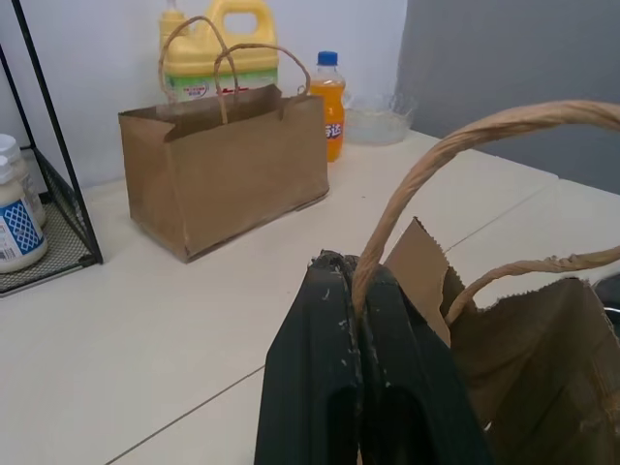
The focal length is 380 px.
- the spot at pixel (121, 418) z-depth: 24.5 centimeters
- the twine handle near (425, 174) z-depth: 6.6 centimeters
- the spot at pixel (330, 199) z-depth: 51.1 centimeters
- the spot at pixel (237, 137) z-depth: 36.8 centimeters
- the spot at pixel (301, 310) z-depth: 6.8 centimeters
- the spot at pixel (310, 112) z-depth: 42.7 centimeters
